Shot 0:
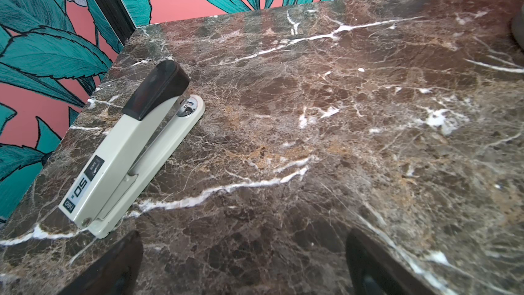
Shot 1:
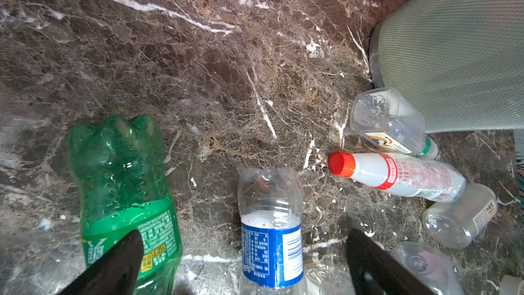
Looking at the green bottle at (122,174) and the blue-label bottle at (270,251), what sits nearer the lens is the green bottle.
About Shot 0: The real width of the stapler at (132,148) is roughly 5.2 cm.
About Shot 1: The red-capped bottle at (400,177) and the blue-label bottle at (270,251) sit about 20.7 cm from each other.
